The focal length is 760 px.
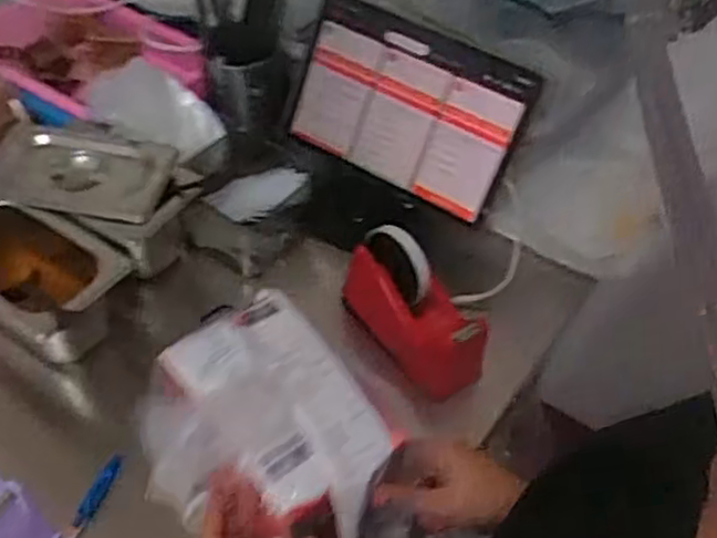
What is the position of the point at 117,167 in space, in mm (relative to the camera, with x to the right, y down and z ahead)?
(-240, -101, 753)

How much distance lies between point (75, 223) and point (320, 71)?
306 millimetres

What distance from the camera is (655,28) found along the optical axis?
84.2 cm

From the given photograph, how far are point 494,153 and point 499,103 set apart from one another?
0.05 m

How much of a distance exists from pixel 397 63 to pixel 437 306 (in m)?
0.26

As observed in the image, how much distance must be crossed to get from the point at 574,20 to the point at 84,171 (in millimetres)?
537

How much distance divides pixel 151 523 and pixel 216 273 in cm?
27.3

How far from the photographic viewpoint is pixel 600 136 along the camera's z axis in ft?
3.00

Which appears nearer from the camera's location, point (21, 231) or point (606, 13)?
point (21, 231)

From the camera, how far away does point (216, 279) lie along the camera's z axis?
33.02 inches

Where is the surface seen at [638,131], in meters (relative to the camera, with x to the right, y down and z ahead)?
(0.333, -0.163, 0.925)

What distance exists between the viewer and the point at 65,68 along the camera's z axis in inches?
39.41

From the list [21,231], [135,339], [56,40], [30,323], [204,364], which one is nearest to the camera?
[204,364]

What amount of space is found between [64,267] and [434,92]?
40.6 cm

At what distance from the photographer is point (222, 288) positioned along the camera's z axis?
2.769ft

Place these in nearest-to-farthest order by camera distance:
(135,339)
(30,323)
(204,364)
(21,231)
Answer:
(204,364)
(30,323)
(21,231)
(135,339)

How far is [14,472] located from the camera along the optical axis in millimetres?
798

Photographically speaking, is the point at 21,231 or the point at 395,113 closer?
the point at 21,231

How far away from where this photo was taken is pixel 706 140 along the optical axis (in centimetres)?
94.1

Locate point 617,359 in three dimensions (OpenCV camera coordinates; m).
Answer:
(0.430, 0.150, 1.266)

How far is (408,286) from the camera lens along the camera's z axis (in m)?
0.71

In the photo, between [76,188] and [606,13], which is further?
[606,13]

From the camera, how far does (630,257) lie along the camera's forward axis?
829 mm
